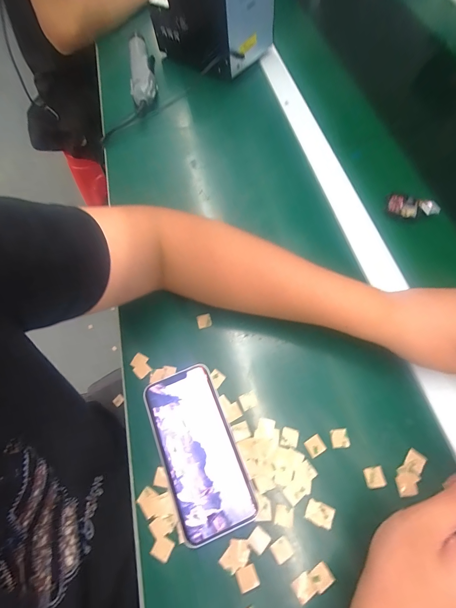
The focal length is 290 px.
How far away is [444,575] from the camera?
0.180 metres

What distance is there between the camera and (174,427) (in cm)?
28.9

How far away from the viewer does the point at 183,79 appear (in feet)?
1.612

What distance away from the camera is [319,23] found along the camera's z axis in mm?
1019

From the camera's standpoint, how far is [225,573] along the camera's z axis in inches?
9.74

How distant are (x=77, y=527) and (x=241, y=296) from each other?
0.849 feet

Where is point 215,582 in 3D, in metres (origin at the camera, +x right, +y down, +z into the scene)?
(-0.010, 0.232, 0.246)

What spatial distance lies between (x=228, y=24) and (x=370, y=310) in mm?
465

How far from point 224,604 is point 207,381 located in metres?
0.177

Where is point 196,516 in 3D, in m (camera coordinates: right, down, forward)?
(-0.028, 0.186, 0.259)

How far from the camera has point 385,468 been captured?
27.5 centimetres

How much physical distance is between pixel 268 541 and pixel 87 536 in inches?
6.60

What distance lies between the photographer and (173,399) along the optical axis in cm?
30.0

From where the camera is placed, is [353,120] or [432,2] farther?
[353,120]

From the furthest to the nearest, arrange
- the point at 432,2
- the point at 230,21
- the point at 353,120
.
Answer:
the point at 353,120, the point at 432,2, the point at 230,21

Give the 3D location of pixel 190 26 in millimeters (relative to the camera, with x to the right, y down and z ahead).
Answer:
(-62, -461, 490)

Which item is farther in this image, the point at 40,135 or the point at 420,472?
the point at 40,135

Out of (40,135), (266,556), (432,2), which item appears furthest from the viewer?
(40,135)

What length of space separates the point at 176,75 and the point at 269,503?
0.629m

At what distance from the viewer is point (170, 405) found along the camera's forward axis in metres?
0.298

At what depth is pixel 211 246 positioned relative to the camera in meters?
0.274

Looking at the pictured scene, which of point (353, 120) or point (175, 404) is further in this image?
point (353, 120)

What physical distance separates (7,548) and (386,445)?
31.5 cm
